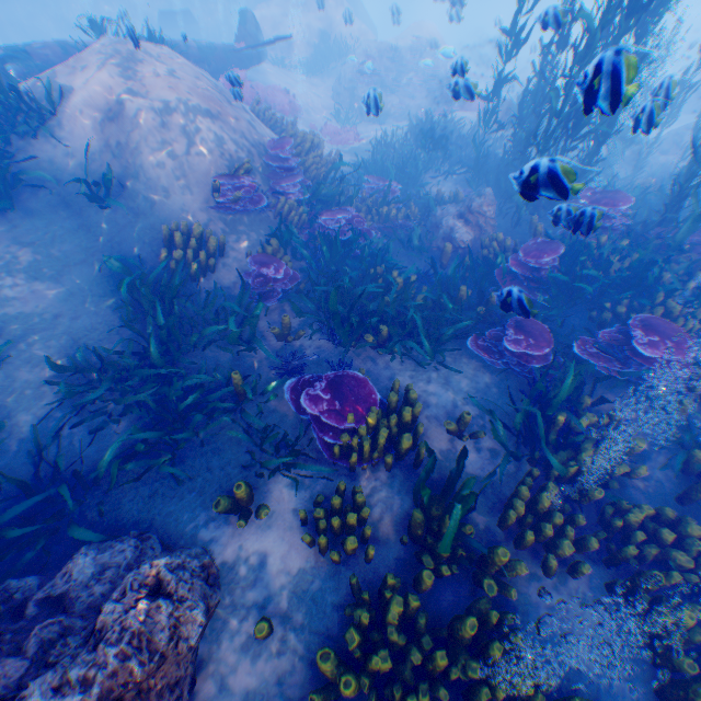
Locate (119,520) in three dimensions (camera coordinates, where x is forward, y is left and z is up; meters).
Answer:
(4.37, 2.87, -2.12)

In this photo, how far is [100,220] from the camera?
23.4ft

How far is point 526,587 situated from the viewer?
4.11 metres

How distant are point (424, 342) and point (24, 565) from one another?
19.9 ft

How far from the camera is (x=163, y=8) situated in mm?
23844

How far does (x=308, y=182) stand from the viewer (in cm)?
946

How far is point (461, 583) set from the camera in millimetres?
4098

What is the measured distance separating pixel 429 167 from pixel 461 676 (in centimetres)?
1347

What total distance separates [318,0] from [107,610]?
68.4 feet

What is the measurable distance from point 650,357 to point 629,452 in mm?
1620

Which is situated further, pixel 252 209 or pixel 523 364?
pixel 252 209

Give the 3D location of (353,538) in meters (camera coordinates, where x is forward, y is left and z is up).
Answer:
(3.91, -0.03, -2.09)

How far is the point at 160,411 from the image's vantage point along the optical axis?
5.29 meters

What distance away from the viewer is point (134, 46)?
8.14m

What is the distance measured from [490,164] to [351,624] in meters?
14.5

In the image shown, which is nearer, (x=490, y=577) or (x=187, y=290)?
(x=490, y=577)

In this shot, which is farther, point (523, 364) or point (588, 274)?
point (588, 274)

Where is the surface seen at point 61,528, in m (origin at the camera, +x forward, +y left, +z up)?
(4.27, 3.52, -2.17)

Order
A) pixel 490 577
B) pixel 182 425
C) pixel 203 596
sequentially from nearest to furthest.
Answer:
1. pixel 203 596
2. pixel 490 577
3. pixel 182 425

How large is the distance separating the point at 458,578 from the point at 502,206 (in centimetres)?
1133

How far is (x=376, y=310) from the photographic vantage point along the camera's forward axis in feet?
23.8

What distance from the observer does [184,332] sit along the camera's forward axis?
6.32 m

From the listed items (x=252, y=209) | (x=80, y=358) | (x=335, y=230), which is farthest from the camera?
(x=335, y=230)
